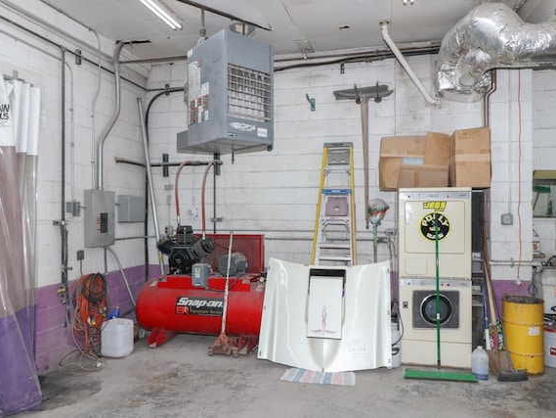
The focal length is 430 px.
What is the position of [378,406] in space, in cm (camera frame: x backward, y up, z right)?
(-329, -149, 76)

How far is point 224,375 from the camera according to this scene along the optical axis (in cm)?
388

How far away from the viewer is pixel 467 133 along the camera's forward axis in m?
4.35

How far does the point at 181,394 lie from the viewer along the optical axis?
349cm

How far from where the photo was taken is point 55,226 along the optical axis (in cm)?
410

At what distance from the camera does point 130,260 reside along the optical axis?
5.38 m

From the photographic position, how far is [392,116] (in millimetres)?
5081

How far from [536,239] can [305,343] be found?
291cm

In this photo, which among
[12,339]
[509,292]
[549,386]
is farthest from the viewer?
[509,292]

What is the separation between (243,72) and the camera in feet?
12.0

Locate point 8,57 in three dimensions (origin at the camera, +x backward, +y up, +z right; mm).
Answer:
(-3594, 1271, -2265)

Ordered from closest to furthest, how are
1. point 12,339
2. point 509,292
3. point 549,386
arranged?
point 12,339 < point 549,386 < point 509,292

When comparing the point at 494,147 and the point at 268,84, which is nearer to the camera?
the point at 268,84

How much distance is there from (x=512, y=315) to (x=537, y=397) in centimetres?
78

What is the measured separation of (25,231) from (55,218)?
69 cm

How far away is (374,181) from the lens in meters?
5.10

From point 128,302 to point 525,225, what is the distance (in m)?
4.55

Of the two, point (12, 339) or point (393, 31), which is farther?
point (393, 31)

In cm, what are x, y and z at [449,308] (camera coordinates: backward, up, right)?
(-416, -95, 162)

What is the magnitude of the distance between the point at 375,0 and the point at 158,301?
3671 millimetres

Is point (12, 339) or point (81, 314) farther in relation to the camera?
point (81, 314)

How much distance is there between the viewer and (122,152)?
5.29 m

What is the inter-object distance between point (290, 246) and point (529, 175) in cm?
268
